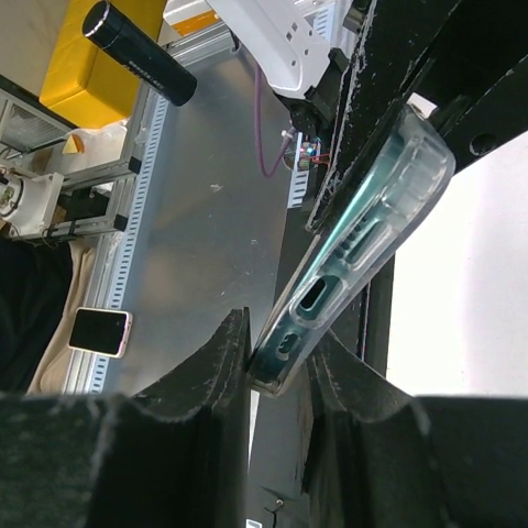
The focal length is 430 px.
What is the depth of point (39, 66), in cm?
231.6
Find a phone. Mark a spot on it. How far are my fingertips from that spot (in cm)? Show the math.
Where the fingertips would meet: pixel (274, 318), depth ≈ 14.9 cm
Phone: pixel (99, 330), depth ≈ 74.0 cm
Forward = object depth - fingertip depth = 74.0 - 14.9 = 59.1 cm
Right of the fingertips ≈ -30.9 cm
Down from the fingertips ≈ 9.2 cm
Distance = sqrt(forward^2 + right^2 + down^2) = sqrt(59.1^2 + (-30.9)^2 + 9.2^2) = 67.3 cm
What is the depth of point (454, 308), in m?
0.44
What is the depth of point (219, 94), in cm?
75.2
